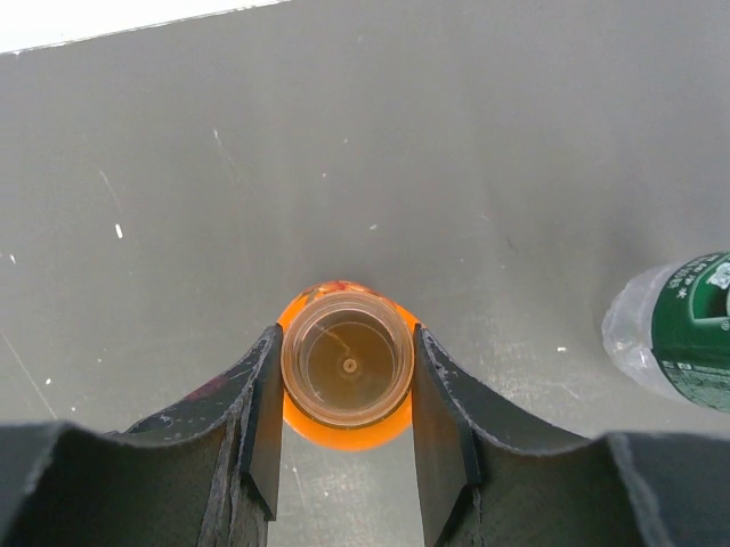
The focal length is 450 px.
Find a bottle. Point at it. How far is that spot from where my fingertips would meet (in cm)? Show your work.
Where the fingertips would meet: pixel (353, 338), depth ≈ 14.9 cm
Bottle: pixel (665, 329), depth ≈ 17.2 cm
Ahead = object depth - fingertip depth = 17.2 - 14.9 = 2.3 cm
Right of the fingertips ≈ 12.1 cm
Down from the fingertips ≈ 0.0 cm
Distance = √(ahead² + right² + down²) = √(2.3² + 12.1² + 0.0²) = 12.3 cm
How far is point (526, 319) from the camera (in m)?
0.239
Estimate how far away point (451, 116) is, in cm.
25.2
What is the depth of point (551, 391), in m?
0.235
